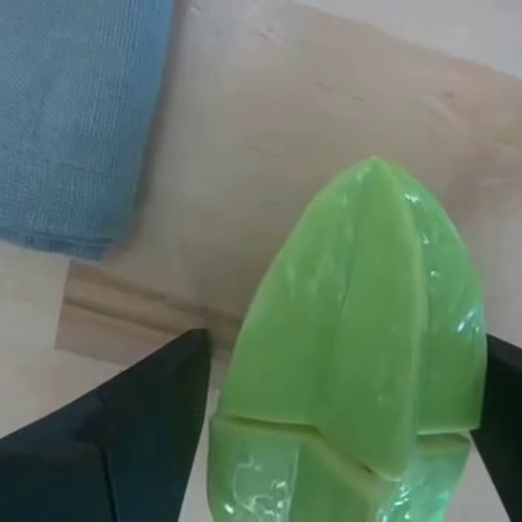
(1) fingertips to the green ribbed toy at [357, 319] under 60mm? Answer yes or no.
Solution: Yes.
